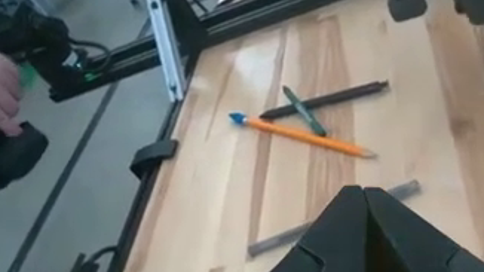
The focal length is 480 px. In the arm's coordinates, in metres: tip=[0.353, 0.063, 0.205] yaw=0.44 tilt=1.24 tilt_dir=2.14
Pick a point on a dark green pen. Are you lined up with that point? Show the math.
Dark green pen: at (300, 106)
Where the gripper would land if lowered vertically: below the picture
Offset right in the picture ≈ -0.109 m
Offset up in the picture ≈ 0.323 m
Picture right, in the arm's axes = (cos(yaw), sin(yaw)) = (cos(0.44), sin(0.44)) = (0.905, 0.426)
Picture up, in the arm's axes = (-sin(yaw), cos(yaw)) = (-0.426, 0.905)
Move = offset right × picture right + offset up × picture up = -0.109 × (0.905, 0.426) + 0.323 × (-0.426, 0.905) = (-0.236, 0.246) m
New position = tip + move = (0.353, 0.063) + (-0.236, 0.246) = (0.117, 0.309) m
Distance to move = √((-0.236)² + 0.246²) = 0.341 m
Lined up (within 0.02 m)? 0.341 ≥ 0.02, so no
